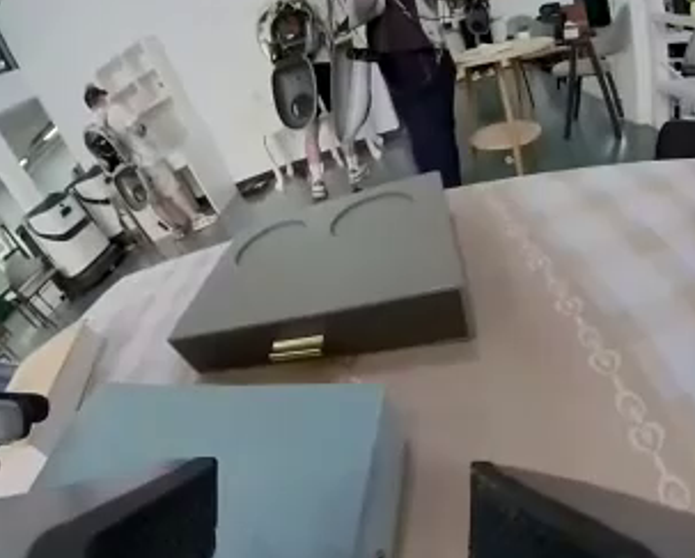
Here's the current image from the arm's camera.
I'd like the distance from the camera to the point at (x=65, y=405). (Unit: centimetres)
roughly 31 centimetres
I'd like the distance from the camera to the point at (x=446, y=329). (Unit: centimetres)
roughly 22 centimetres
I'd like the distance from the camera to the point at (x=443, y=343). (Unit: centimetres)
roughly 23 centimetres
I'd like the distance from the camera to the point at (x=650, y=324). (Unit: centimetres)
roughly 18 centimetres
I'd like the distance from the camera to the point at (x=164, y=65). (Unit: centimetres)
roughly 288 centimetres
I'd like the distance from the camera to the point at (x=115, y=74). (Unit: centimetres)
roughly 284 centimetres
